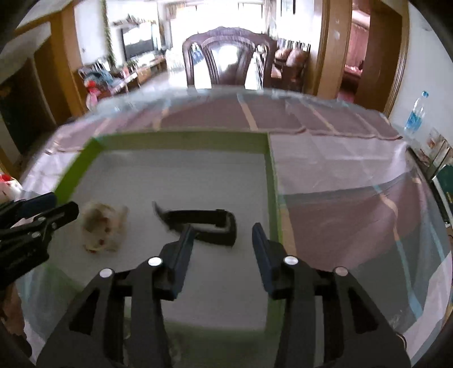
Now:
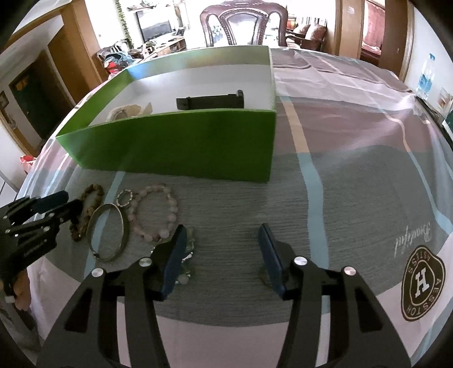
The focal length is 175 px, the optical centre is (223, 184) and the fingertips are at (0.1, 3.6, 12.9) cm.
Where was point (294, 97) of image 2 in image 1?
[289, 196]
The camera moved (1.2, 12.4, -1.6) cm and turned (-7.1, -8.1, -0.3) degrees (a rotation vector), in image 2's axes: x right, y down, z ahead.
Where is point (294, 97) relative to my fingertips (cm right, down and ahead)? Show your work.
Same point in image 1: (289, 196)
Lens distortion: too large to triangulate
Depth ≈ 23.0 cm
Right of the camera ≈ 11.0 cm
Down from the camera ≈ -13.4 cm
From the fingertips = (right, down, depth) - fingertips = (11.0, -13.4, 23.0) - (0.1, 3.6, 12.9) = (10.9, -17.0, 10.1) cm
Between the fingers? no
